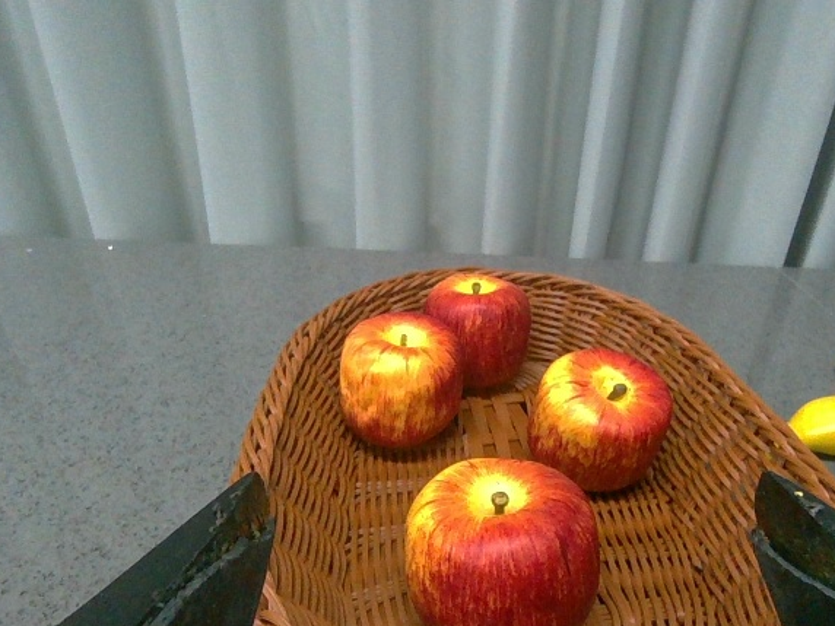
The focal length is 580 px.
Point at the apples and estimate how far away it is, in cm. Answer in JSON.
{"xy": [501, 562], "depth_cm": 19.0}
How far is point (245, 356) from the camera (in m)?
0.441
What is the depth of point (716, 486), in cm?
27.5
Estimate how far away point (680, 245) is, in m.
0.653
